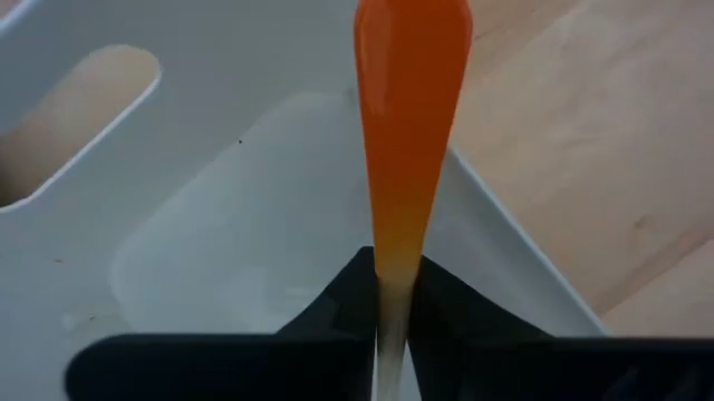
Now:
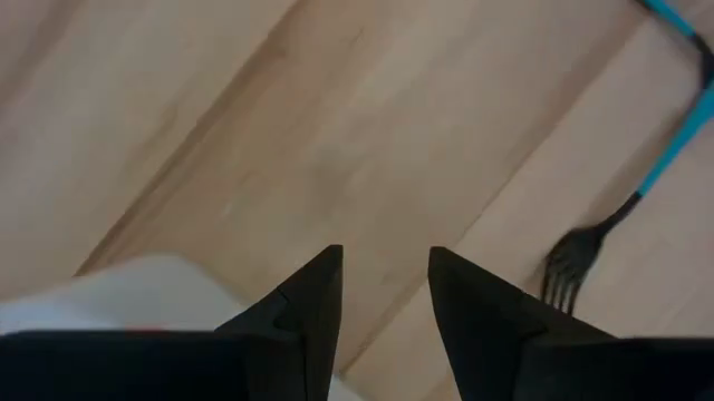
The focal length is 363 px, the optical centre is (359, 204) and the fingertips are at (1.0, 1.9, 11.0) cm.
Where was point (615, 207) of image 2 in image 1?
out of view
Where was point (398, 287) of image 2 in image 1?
[656, 245]
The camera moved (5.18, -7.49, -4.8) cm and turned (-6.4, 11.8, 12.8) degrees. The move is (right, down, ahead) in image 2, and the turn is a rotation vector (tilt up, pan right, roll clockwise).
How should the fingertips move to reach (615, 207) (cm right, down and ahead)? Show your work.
Same point in image 1: out of view, so can't triangulate
Depth by eye ≈ 20.3 cm
Right of the camera ≈ 14.5 cm
Down from the camera ≈ 0.2 cm
From the fingertips = (right, down, depth) - fingertips = (14.5, 0.2, 20.3) - (1.0, 1.9, 11.0) = (13.5, -1.7, 9.3) cm
Between the fingers? no
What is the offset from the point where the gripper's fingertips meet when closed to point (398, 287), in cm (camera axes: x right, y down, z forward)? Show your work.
Same point in image 1: (656, 245)
Lens distortion: small
With the camera's turn undone = (656, 245) rotated by (6.4, -11.8, -12.8) degrees = (546, 151)
Parallax in x = 546 - 398 = 148 px
Pixels from centre = 546 - 359 = 187 px
Depth = (focal length * move right - pixels from centre * move ahead) / parallax = (363 * 5.18 - 187 * (-4.8)) / 148 = (1880.34 - (-897.6)) / 148 = 2777.94 / 148 = 18.8 cm
Right of the camera = (x - centre x) * depth / focal length = (398 - 359) * 18.8 / 363 = 2.0 cm
Down from the camera = (y - centre y) * depth / focal length = (287 - 204) * 18.8 / 363 = 4.3 cm
From the fingertips = (right, down, depth) - fingertips = (2.0, 4.3, 18.8) - (1.0, 1.9, 11.0) = (1.0, 2.4, 7.8) cm
Between the fingers? no
